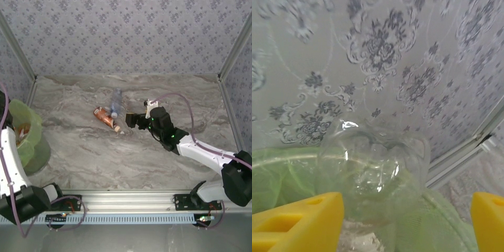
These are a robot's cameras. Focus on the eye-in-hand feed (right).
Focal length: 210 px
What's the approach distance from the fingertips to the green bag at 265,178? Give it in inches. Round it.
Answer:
2 in more.
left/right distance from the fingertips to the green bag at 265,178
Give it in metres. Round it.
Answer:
Approximately 0.11 m to the left.
